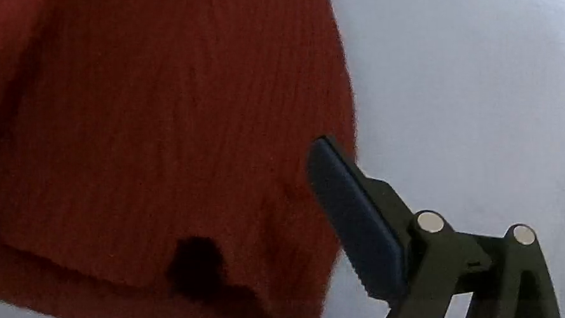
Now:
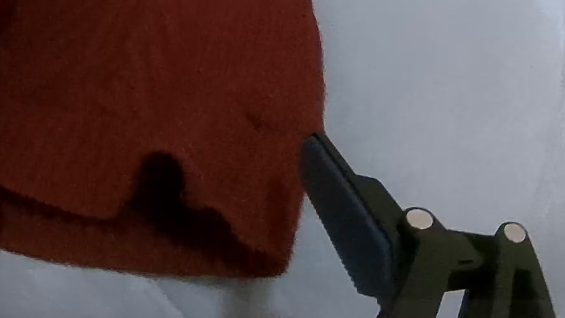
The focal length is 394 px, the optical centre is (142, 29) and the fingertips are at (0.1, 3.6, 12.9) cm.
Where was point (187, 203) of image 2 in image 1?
[218, 269]
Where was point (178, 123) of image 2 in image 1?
[209, 188]
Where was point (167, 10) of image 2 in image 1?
[197, 63]
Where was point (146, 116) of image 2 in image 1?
[177, 179]
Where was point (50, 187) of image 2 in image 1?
[79, 252]
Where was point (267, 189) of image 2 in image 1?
[298, 256]
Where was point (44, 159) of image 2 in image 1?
[73, 223]
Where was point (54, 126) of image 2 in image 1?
[82, 188]
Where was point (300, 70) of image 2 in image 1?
[332, 127]
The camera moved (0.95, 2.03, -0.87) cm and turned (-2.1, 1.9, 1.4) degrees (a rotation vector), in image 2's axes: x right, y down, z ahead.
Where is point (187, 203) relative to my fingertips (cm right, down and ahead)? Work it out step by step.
Same point in image 1: (218, 269)
Lens distortion: too large to triangulate
Depth ≈ 14.1 cm
Right of the camera ≈ 1.7 cm
Down from the camera ≈ 6.7 cm
Offset = (right, down, depth) - fingertips = (1.7, 6.7, 14.1) - (0.1, 3.6, 12.9) = (1.6, 3.1, 1.2) cm
Would closing now pinch that exact spot? no
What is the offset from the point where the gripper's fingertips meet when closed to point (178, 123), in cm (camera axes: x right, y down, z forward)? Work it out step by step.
Same point in image 1: (209, 188)
Lens distortion: too large to triangulate
Depth ≈ 16.5 cm
Right of the camera = (x - centre x) × depth / focal length = (178 - 142) × 16.5 / 394 = 1.5 cm
Down from the camera = (y - centre y) × depth / focal length = (123 - 29) × 16.5 / 394 = 3.9 cm
Offset = (right, down, depth) - fingertips = (1.5, 3.9, 16.5) - (0.1, 3.6, 12.9) = (1.4, 0.3, 3.6) cm
Would closing now pinch that exact spot? no
